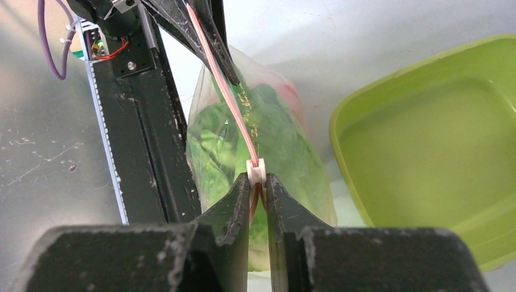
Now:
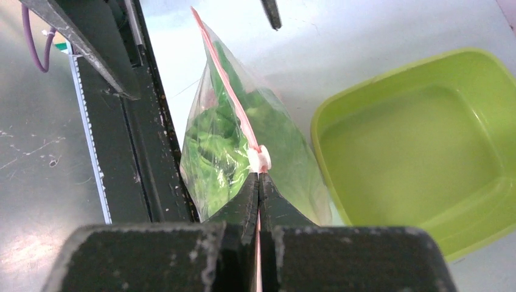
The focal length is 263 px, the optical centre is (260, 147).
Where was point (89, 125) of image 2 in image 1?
[106, 130]
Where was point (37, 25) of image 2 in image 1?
[57, 33]
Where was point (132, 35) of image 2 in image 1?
[145, 38]
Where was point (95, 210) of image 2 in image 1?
[113, 214]
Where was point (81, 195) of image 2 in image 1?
[100, 200]
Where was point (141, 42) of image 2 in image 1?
[154, 45]
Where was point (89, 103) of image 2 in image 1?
[105, 108]
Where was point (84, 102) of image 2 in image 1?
[101, 107]
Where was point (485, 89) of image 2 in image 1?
out of view
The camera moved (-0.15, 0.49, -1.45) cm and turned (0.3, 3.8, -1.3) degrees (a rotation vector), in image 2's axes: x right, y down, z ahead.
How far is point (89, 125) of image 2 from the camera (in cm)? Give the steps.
Match in image 1: (106, 130)
Lens distortion: small
With the camera's turn undone = (106, 130) rotated by (-0.3, -3.8, 1.3) degrees = (82, 127)
Parallax in x = 82 − 89 = -7 px, too small to triangulate
Depth ≈ 43.9 cm
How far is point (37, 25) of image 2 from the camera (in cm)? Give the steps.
Match in image 1: (57, 33)
Lens distortion: small
With the camera's turn undone = (57, 33) rotated by (-0.3, -3.8, 1.3) degrees = (31, 23)
Parallax in x = 31 − 37 = -6 px, too small to triangulate
Depth ≈ 46.9 cm
